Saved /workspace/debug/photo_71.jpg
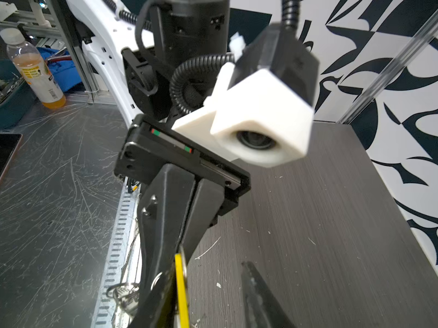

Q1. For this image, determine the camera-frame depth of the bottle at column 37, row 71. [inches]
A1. 19.0 inches

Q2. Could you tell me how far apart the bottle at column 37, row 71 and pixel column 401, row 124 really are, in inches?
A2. 44.3 inches

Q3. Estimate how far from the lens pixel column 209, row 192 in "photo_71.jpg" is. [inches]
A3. 4.9 inches

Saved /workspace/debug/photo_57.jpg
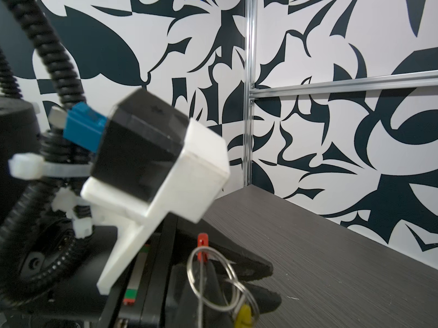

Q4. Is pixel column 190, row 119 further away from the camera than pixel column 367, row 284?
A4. No

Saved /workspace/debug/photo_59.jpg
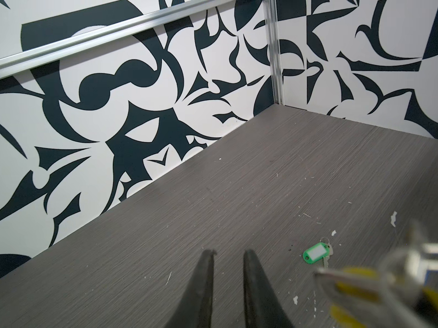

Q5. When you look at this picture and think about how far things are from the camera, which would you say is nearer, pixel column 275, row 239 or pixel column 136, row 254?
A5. Pixel column 275, row 239

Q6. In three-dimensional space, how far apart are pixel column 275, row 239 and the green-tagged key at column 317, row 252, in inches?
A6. 3.0 inches

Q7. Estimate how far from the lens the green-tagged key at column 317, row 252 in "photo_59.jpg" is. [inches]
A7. 12.9 inches

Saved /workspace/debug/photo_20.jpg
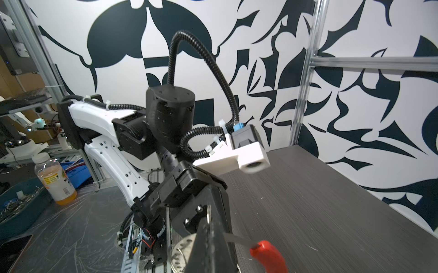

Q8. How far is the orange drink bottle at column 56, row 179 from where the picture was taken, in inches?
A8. 21.9 inches

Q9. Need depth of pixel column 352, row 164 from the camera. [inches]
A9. 24.7 inches

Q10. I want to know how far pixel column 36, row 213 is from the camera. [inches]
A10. 21.3 inches

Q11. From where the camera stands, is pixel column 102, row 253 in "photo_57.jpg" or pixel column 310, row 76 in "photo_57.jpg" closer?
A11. Pixel column 102, row 253 in "photo_57.jpg"

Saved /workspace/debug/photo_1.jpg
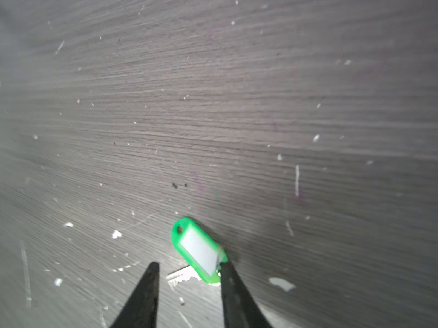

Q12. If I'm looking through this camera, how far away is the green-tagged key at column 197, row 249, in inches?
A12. 5.0 inches

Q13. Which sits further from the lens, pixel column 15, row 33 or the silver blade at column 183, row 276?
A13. Pixel column 15, row 33

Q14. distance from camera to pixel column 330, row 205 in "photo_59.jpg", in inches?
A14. 15.5 inches

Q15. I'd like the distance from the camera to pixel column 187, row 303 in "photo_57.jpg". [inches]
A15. 2.5 inches

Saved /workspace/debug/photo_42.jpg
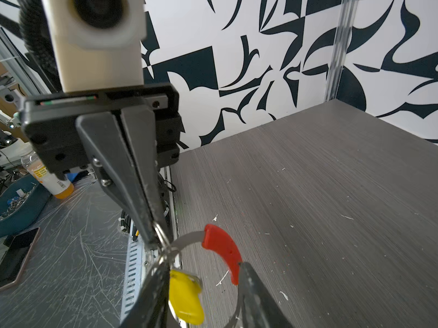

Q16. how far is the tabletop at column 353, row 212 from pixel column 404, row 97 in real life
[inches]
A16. 16.6 inches

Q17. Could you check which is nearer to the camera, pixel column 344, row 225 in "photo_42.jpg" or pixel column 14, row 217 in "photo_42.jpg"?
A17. Pixel column 344, row 225 in "photo_42.jpg"

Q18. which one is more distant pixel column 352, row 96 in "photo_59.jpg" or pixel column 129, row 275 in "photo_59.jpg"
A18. Pixel column 352, row 96 in "photo_59.jpg"

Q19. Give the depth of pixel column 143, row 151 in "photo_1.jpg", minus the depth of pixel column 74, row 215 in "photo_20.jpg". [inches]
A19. -15.6 inches

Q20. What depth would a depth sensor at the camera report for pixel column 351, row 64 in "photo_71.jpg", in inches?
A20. 25.8 inches

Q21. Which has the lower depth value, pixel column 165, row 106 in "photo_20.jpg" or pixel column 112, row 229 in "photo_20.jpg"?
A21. Pixel column 165, row 106 in "photo_20.jpg"

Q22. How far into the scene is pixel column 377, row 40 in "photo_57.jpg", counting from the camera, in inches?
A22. 20.2 inches

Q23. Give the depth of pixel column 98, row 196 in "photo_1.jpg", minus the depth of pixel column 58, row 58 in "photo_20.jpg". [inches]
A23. -13.1 inches

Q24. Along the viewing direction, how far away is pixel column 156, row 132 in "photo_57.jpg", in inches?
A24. 2.3 inches

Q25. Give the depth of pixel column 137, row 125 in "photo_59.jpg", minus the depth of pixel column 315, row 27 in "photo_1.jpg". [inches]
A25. 19.0 inches

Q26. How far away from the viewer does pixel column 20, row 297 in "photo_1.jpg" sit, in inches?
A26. 7.8 inches

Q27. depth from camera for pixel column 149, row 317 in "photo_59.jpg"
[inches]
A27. 13.6 inches

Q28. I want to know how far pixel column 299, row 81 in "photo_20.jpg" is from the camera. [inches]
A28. 30.4 inches

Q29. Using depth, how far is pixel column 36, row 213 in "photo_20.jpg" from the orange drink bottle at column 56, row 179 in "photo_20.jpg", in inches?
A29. 4.8 inches

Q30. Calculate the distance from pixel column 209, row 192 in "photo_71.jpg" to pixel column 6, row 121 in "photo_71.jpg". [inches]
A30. 27.5 inches

